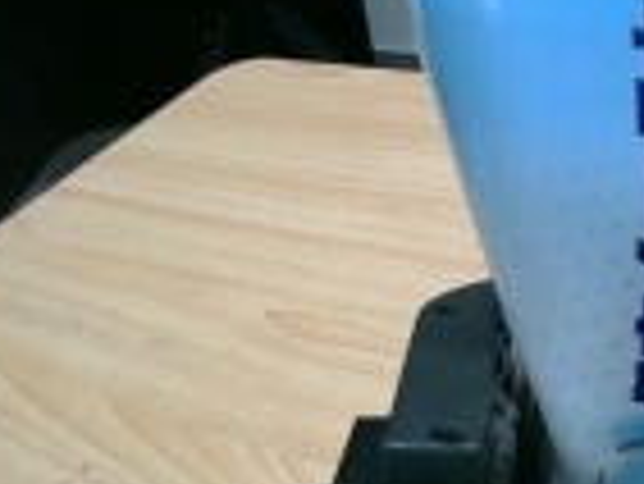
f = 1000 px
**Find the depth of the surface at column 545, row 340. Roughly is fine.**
Approximately 8 cm.

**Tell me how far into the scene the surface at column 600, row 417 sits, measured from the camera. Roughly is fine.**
Roughly 8 cm.

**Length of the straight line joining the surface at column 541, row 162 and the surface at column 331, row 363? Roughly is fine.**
roughly 26 cm

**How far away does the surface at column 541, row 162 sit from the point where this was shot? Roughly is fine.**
Approximately 7 cm.

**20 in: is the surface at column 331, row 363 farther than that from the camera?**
No.

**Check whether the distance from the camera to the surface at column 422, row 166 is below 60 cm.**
Yes.

